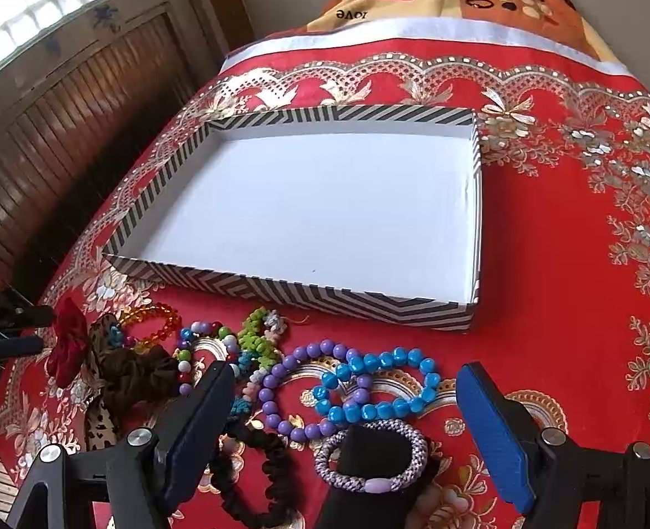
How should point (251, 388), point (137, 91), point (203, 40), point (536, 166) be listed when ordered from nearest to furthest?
point (251, 388)
point (536, 166)
point (137, 91)
point (203, 40)

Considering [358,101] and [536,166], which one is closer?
[536,166]

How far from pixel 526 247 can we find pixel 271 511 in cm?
25.1

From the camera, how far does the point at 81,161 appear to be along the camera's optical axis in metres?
0.491

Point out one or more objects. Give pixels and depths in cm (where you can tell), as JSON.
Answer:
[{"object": "striped box", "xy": [315, 211], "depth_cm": 29.9}, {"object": "blue bead bracelet", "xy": [376, 383]}]

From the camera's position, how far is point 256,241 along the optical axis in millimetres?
293

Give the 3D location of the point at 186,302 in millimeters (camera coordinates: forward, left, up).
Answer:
(274, 117, -32)

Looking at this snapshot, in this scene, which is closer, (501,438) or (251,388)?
(501,438)

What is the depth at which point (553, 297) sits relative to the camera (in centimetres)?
20.0

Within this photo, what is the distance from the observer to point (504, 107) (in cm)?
34.9

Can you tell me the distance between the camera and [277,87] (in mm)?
464

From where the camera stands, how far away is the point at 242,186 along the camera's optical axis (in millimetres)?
350

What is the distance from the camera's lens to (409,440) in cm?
15.4

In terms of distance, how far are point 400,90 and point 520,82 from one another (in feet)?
0.544

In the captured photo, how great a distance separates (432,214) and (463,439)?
0.569 ft

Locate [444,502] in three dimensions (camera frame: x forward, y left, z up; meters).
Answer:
(0.145, -0.064, -0.129)

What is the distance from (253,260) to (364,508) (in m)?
0.205

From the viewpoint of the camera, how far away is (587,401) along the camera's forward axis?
15.2cm
